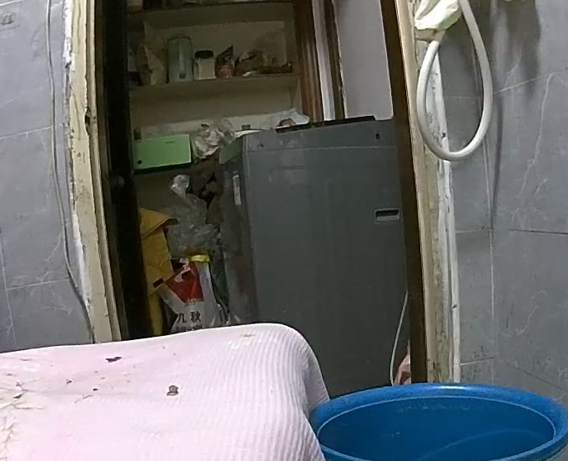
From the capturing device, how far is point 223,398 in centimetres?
33.7

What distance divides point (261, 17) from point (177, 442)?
2315 mm

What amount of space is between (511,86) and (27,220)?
3.164ft

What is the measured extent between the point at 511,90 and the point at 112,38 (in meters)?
1.431

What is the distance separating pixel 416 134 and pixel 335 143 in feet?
1.144

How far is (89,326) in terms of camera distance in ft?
3.031

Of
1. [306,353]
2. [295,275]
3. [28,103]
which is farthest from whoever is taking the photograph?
[295,275]

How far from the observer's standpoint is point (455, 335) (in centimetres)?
105.1

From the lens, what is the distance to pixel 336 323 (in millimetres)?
1389

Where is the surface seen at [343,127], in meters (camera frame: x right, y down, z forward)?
(0.159, -0.289, 1.395)

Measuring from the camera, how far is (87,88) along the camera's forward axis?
36.62 inches

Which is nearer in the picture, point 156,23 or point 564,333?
point 564,333

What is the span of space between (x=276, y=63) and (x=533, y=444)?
2.122 metres

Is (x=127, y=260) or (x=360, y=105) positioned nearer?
(x=127, y=260)

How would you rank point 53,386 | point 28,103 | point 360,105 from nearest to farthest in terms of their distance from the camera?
1. point 53,386
2. point 28,103
3. point 360,105

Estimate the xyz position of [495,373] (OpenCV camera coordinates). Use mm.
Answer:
(473, 307, 1044)

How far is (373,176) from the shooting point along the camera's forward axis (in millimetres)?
1418

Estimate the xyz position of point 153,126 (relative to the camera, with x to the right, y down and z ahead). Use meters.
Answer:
(-0.577, -0.475, 2.200)

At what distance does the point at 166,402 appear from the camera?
33.5 centimetres

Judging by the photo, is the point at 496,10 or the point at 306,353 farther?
the point at 496,10

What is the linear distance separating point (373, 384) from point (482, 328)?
1.546 ft

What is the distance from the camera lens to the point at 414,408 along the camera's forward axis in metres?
0.565

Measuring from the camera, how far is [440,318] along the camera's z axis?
3.502 ft
